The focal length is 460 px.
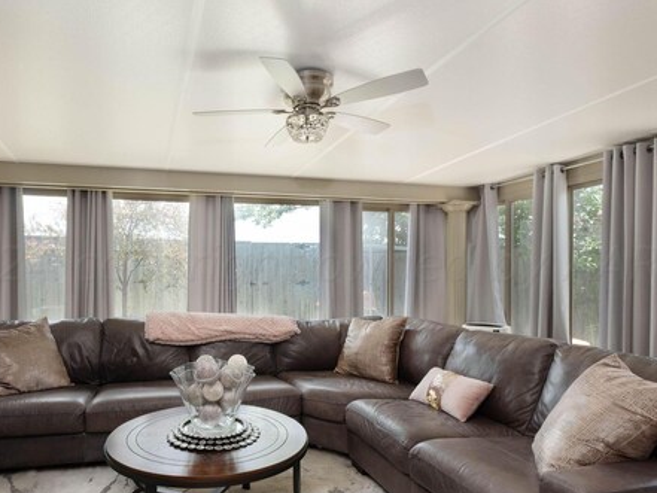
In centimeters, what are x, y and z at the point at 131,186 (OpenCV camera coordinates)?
(-196, -59, 443)

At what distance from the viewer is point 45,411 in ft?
8.24

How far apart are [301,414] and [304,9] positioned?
245 cm

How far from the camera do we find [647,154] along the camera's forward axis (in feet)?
12.3

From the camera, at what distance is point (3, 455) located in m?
2.46

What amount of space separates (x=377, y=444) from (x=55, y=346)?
2.27 m

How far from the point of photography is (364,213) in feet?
18.7

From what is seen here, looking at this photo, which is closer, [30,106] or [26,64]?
[26,64]

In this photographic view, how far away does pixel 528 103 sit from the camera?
3010 millimetres

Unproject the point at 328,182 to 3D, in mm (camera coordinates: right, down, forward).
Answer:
(-19, -707, 5220)

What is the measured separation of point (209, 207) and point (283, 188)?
0.83 meters

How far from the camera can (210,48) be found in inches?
83.6

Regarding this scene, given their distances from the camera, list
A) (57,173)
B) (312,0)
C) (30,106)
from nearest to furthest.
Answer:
(312,0)
(30,106)
(57,173)

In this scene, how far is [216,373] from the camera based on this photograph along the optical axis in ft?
6.89

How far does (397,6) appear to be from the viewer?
1884 millimetres

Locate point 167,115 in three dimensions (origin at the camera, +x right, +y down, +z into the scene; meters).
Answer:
(-1.06, -0.86, 2.98)

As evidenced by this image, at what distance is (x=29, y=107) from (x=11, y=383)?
5.72ft

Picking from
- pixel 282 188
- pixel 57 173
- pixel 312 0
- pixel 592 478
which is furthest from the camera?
pixel 282 188

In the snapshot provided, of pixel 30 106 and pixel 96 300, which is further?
pixel 96 300

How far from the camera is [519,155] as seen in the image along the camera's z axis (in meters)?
4.33

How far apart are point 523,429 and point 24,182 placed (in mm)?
4462

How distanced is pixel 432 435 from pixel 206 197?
11.3ft

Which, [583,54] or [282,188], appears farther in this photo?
[282,188]
